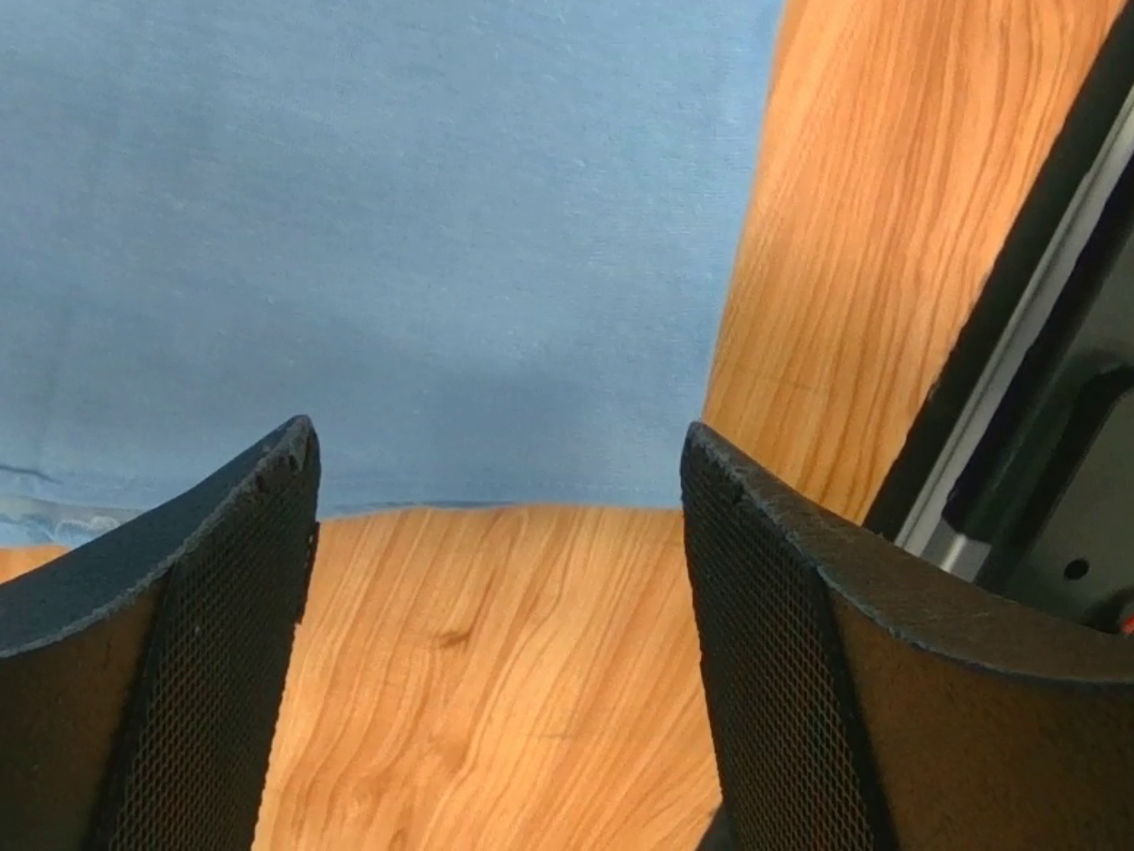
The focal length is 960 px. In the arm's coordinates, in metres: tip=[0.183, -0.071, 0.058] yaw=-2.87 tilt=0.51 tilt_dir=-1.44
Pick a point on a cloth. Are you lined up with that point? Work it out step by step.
Cloth: at (173, 119)
Going straight down, the gripper lands at: (480, 325)
Gap right in the picture: about -0.057 m
Gap up in the picture: about 0.044 m
Picture right, in the arm's axes = (cos(yaw), sin(yaw)) = (cos(-2.87), sin(-2.87)) = (-0.963, -0.268)
Picture up, in the arm's axes = (-sin(yaw), cos(yaw)) = (0.268, -0.963)
Move = gap right * picture right + gap up * picture up = -0.057 * (-0.963, -0.268) + 0.044 * (0.268, -0.963) = (0.067, -0.027) m
Target = tip + move = (0.183, -0.071) + (0.067, -0.027) = (0.250, -0.098) m
Length of the move = sqrt(0.067^2 + (-0.027)^2) = 0.072 m
Lined up (within 0.02 m)? 0.072 >= 0.02, so no
